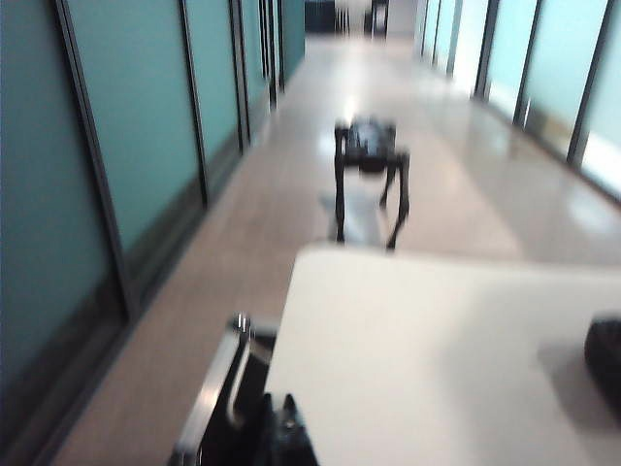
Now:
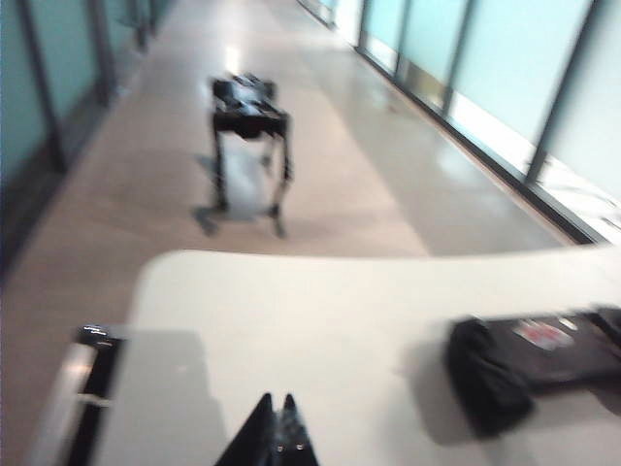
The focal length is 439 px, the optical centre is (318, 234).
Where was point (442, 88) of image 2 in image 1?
[571, 130]
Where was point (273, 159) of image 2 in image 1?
[388, 199]
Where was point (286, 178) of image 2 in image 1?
[403, 213]
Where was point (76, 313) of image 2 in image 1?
[211, 326]
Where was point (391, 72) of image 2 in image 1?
[512, 117]
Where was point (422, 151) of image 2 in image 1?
[548, 194]
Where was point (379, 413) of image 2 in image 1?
[518, 398]
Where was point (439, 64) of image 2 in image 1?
[567, 105]
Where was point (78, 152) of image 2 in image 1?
[218, 191]
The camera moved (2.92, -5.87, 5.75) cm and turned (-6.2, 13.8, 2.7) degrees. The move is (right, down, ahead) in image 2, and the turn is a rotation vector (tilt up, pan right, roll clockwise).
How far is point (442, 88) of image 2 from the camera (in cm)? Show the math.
Same point in image 1: (571, 130)
Lens distortion: small
With the camera's turn undone = (571, 130) rotated by (6.2, -13.8, -2.7) degrees = (445, 82)
Shift in y = 82 - 88 = -6 px, too small to triangulate
Estimated depth ~ 316.9 cm
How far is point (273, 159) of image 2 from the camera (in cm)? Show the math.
Same point in image 1: (388, 199)
Lens distortion: small
With the camera's turn undone = (388, 199) rotated by (6.2, -13.8, -2.7) degrees = (279, 150)
Shift in y = 150 - 159 = -9 px, too small to triangulate
Estimated depth ~ 247.4 cm
